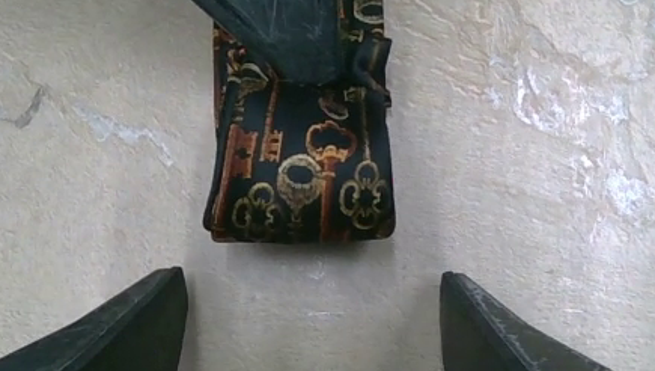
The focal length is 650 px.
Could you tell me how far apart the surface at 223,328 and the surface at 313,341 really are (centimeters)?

Around 2.2 cm

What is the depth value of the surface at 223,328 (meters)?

Around 0.155 m

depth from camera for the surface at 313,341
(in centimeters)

Around 15.3 cm

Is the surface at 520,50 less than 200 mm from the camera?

Yes

